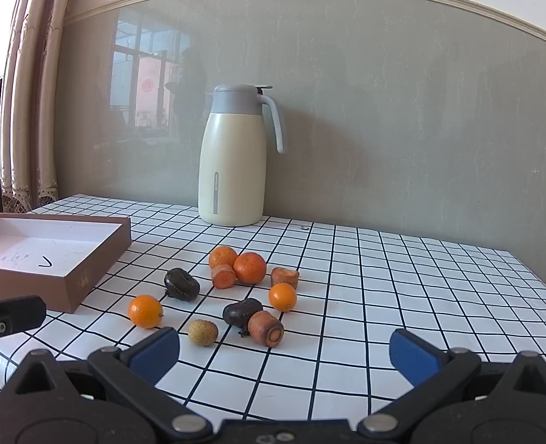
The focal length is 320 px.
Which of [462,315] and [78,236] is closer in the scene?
[462,315]

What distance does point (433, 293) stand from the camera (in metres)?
0.420

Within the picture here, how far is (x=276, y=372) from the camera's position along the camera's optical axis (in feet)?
0.860

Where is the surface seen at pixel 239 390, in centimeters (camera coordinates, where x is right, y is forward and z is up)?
(-2.9, 23.8, -13.6)

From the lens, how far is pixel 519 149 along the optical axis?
574 millimetres

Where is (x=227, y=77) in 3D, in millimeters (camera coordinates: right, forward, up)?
(-105, 684, 331)

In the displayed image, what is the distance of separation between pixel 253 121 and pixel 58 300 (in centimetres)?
44.7

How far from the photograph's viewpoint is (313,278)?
44.7 cm

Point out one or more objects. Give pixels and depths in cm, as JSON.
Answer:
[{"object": "fruits", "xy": [223, 277], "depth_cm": 39.5}]

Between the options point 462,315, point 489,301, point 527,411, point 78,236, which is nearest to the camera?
point 527,411

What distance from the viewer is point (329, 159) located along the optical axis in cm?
68.3

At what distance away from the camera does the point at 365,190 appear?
0.683 metres

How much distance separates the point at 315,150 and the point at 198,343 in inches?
20.03

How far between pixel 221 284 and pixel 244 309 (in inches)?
3.61

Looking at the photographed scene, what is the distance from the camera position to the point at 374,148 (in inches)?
25.88

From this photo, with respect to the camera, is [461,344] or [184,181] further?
[184,181]

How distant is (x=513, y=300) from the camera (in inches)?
15.81

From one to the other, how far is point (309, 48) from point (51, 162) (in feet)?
2.500
